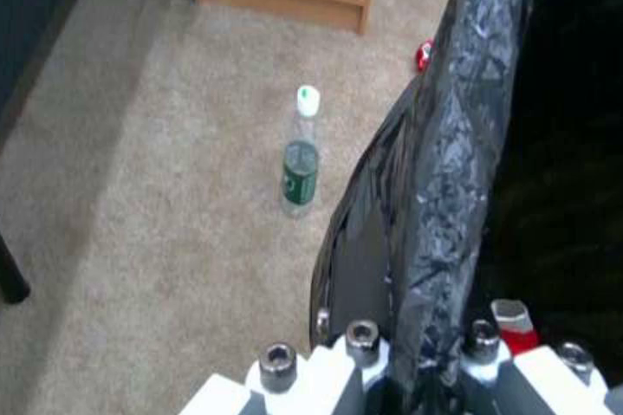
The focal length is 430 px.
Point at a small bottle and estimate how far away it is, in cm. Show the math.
Pixel: (300, 153)
Endpoints: (284, 150), (317, 152)
Apparent size = √((317 − 284)² + (152 − 150)²) = 33 px
Actual size ≈ 5.1 cm
Distance = focal length × actual size ÷ apparent size = 430 × 5.1 ÷ 33 = 66.5 cm
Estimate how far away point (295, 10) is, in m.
0.99
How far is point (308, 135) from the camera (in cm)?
63.5
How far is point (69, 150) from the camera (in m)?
0.67
